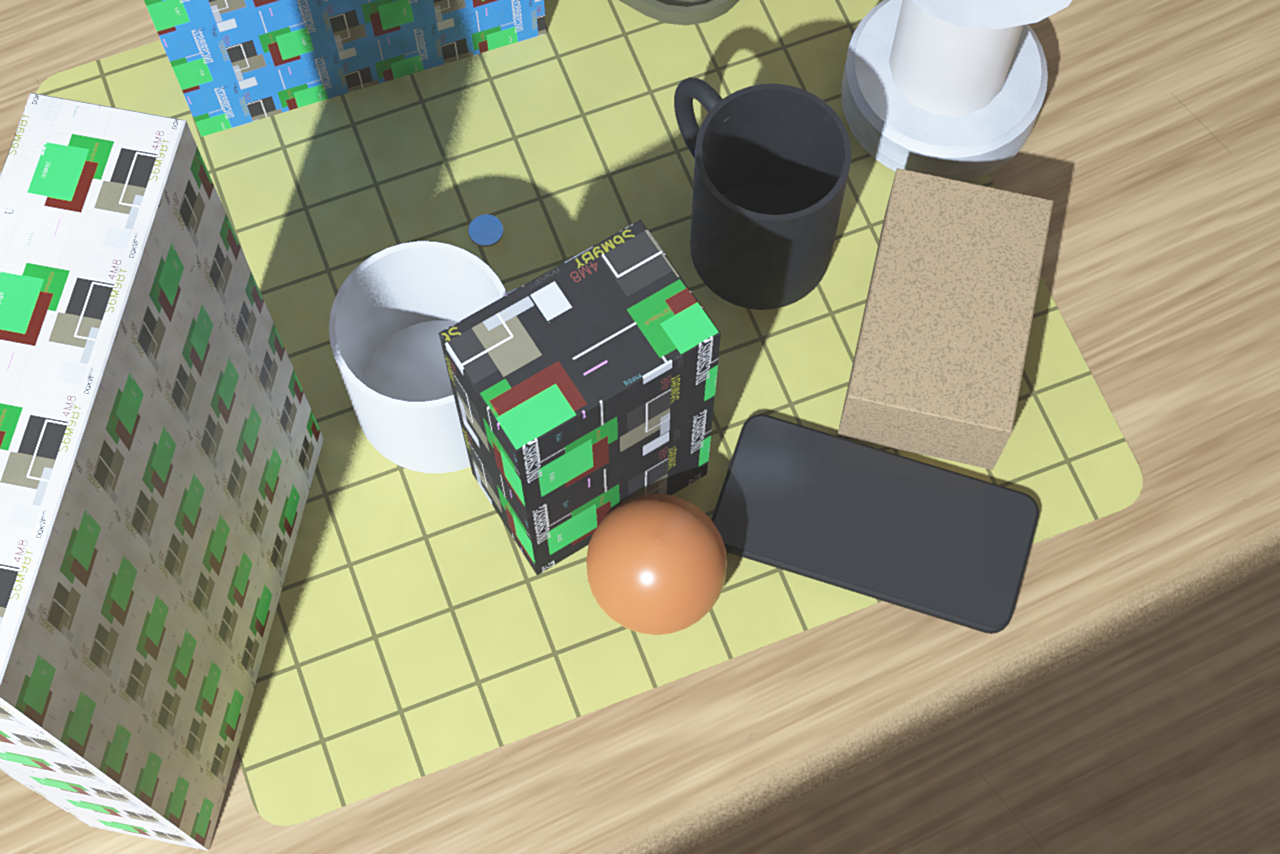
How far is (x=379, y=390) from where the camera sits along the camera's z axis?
963 mm

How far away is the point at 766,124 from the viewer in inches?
37.32

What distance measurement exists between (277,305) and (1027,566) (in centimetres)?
40.4

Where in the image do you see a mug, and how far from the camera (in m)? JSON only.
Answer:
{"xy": [768, 174], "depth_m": 0.995}

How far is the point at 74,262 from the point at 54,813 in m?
0.351

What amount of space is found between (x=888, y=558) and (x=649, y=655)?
4.95 inches

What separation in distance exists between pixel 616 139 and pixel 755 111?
11.0cm

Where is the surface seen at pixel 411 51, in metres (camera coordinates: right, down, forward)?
(-0.122, -0.201, 1.015)

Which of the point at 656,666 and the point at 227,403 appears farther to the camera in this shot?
the point at 656,666

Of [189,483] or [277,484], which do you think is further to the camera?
[277,484]

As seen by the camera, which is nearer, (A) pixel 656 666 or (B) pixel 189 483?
(B) pixel 189 483

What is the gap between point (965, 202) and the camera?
94.7 cm

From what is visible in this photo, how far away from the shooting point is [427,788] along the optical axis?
35.20 inches

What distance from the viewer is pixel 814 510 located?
935 millimetres

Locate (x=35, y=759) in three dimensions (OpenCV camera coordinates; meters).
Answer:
(-0.226, 0.124, 0.710)

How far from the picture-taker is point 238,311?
77.0 centimetres

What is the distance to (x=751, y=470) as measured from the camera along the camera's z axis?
94.3cm

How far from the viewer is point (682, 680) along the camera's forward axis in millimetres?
913
